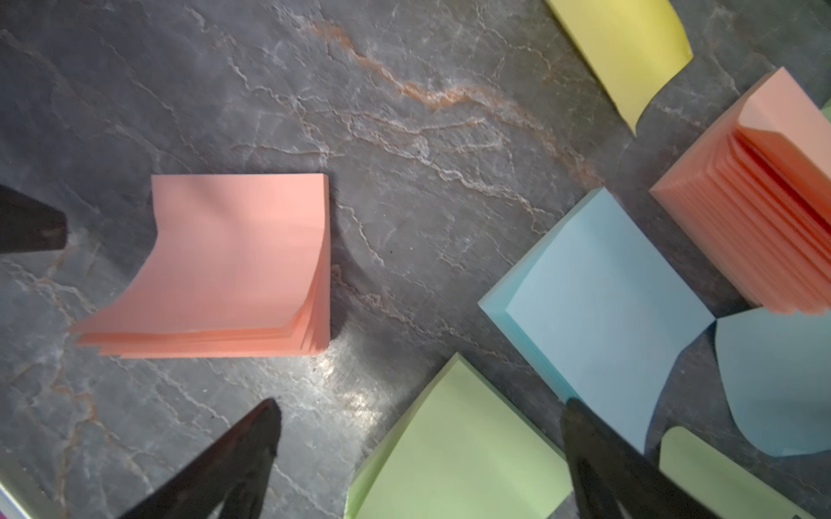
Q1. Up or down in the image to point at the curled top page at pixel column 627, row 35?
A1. Up

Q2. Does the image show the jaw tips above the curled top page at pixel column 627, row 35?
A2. No

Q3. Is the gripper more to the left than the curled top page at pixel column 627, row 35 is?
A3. Yes

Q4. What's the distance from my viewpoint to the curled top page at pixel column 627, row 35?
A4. Approx. 137 millimeters

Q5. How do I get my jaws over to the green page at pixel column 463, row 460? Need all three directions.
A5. Right: 20 millimeters, down: 50 millimeters, forward: 17 millimeters

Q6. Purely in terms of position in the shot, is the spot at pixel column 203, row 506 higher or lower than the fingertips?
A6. Lower

